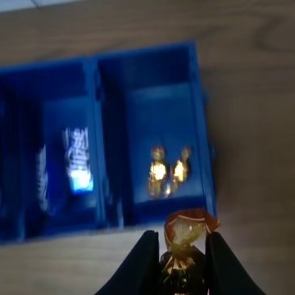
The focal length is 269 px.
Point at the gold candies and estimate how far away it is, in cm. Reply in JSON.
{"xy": [156, 171], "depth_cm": 29.7}
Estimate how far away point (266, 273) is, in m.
0.288
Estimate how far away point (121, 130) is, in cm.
28.9
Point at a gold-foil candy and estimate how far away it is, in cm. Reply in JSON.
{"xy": [189, 223], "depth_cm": 8.7}
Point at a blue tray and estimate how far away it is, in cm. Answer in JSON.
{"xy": [162, 106], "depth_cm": 31.5}
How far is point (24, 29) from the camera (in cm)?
33.9
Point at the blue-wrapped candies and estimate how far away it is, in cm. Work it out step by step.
Location: (75, 160)
Edges: (74, 128), (81, 190)
Apparent span = sqrt((81 - 74)^2 + (190 - 128)^2) = 62 px
Actual span ≈ 7.2 cm
Distance = focal length * actual span / apparent span = 269 * 7.2 / 62 = 31.2 cm
